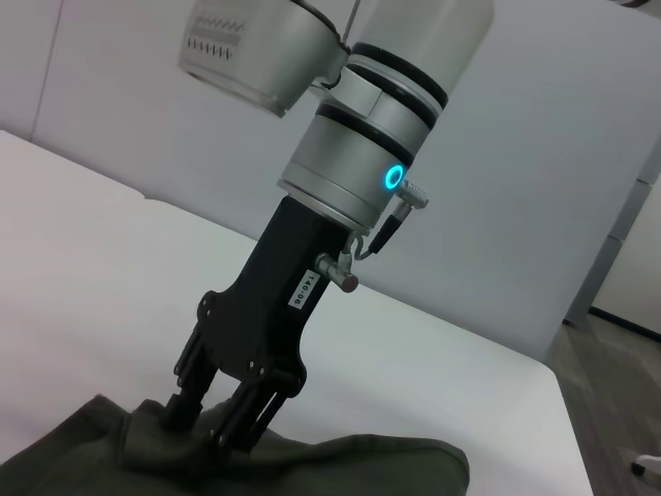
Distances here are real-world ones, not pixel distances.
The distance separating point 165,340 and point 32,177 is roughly 36.9 cm.
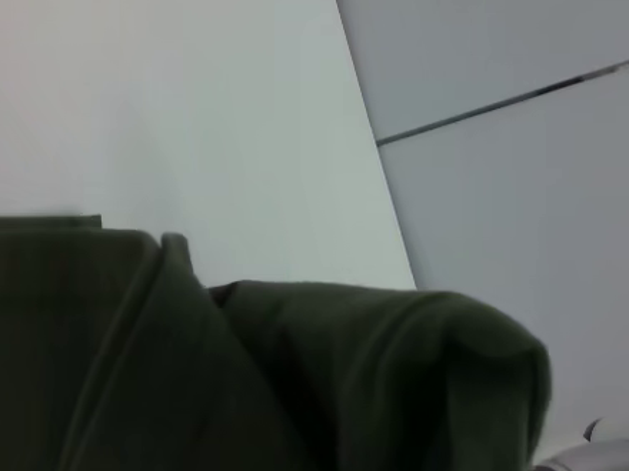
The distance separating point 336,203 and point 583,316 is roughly 25.0 cm.
